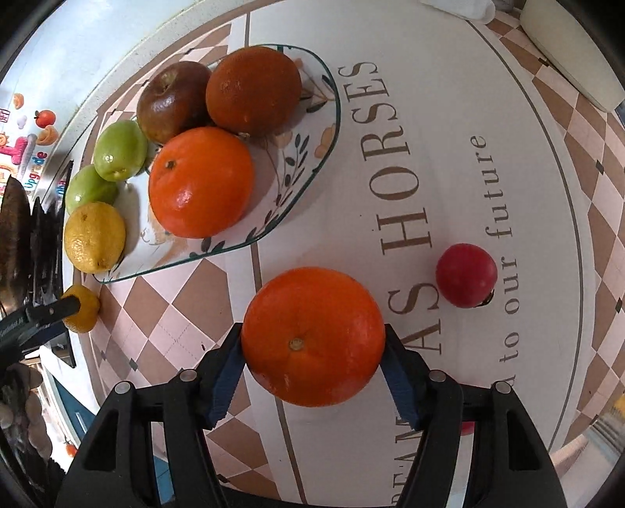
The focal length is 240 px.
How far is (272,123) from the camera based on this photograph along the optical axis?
0.357ft

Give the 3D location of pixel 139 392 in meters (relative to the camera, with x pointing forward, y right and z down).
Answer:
(0.061, -0.061, 0.045)

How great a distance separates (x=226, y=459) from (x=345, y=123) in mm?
279

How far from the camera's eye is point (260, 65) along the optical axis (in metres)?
0.09

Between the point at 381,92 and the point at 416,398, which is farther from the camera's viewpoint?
the point at 381,92

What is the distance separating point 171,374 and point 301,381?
0.489ft

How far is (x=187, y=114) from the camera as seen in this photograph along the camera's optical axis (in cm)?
11.0

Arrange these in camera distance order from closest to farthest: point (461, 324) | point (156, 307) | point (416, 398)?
point (416, 398) → point (461, 324) → point (156, 307)

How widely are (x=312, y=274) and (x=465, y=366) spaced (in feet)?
0.34

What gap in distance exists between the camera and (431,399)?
2.46 inches

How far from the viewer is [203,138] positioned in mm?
97

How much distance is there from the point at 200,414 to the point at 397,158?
0.495 feet

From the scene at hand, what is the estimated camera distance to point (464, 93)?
0.11 m

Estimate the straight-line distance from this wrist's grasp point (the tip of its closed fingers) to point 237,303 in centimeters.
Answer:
5.3

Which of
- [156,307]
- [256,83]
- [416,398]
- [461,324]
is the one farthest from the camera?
[156,307]

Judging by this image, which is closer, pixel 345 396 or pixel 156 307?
pixel 345 396

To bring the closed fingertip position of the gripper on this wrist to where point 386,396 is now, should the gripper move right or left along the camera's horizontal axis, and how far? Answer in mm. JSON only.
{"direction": "right", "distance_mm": 44}

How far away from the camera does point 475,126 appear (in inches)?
4.27

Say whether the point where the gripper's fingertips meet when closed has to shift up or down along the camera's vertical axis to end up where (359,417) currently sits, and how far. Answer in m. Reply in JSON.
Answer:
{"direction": "down", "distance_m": 0.057}

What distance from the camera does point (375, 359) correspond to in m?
0.09

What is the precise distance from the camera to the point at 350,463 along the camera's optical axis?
0.414ft

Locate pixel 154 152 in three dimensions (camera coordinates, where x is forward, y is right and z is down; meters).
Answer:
(0.167, -0.141, -0.103)

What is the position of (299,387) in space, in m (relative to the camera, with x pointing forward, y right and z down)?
(0.087, -0.004, 0.048)

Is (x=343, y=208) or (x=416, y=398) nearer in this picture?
(x=416, y=398)

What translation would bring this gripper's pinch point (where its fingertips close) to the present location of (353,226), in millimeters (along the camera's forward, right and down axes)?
(0, 22, -58)

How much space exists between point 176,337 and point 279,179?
141 millimetres

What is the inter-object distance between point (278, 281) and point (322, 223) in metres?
0.05
